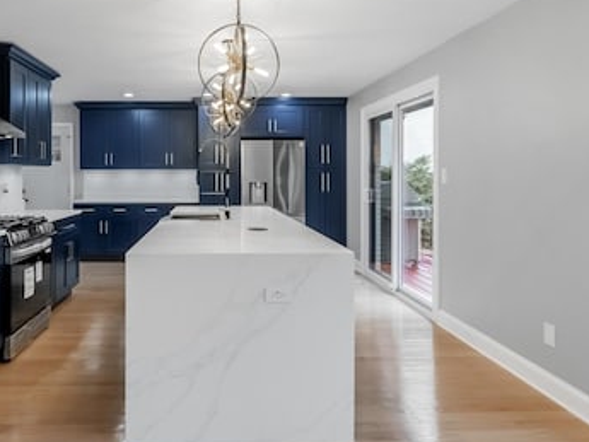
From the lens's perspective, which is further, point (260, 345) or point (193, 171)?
point (193, 171)

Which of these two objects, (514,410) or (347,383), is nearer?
(347,383)

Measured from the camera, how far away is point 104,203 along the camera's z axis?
7345 millimetres

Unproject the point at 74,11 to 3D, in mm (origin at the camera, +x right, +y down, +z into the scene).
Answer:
(-1448, -1384, 3390)

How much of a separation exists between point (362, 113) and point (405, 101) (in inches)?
53.8

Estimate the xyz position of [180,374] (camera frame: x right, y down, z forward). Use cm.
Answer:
(-52, 68, 249)

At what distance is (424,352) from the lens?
13.4ft

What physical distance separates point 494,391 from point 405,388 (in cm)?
49

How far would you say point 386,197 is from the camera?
6440 mm

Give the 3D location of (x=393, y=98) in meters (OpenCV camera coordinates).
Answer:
(1.00, -1.28, 5.76)

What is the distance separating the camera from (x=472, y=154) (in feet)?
13.8

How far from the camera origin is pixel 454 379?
11.7 ft

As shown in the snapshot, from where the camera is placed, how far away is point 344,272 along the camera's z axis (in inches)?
100

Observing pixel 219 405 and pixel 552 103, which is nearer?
pixel 219 405

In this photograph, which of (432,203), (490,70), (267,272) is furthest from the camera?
(432,203)

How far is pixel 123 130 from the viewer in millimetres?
7464

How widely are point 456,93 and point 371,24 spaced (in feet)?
3.03

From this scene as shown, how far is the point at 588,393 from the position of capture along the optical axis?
9.98ft

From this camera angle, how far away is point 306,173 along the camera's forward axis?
7.43 m

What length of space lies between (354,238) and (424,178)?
2.12 meters

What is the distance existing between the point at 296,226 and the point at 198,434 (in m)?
1.50

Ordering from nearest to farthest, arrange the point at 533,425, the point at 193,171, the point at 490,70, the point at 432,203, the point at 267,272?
1. the point at 267,272
2. the point at 533,425
3. the point at 490,70
4. the point at 432,203
5. the point at 193,171

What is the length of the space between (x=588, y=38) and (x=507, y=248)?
4.54 ft
